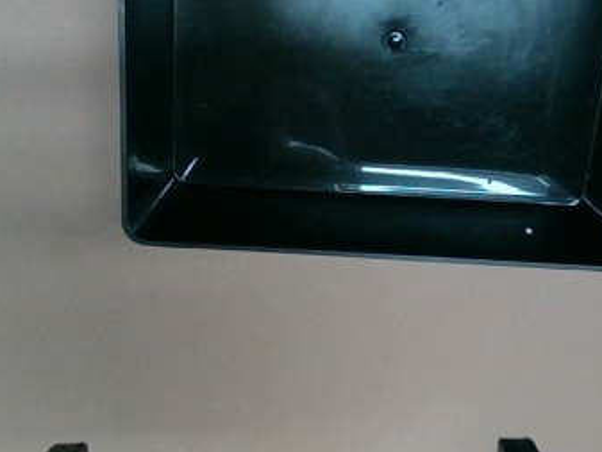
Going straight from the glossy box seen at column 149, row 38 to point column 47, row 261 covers 198 millimeters.
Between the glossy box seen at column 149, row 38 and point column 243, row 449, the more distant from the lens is point column 243, row 449.
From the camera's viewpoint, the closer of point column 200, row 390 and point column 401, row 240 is point column 401, row 240.
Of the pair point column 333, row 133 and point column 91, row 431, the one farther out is point column 91, row 431.
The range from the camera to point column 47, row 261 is 525 millimeters.
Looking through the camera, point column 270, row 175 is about 497 millimeters away.
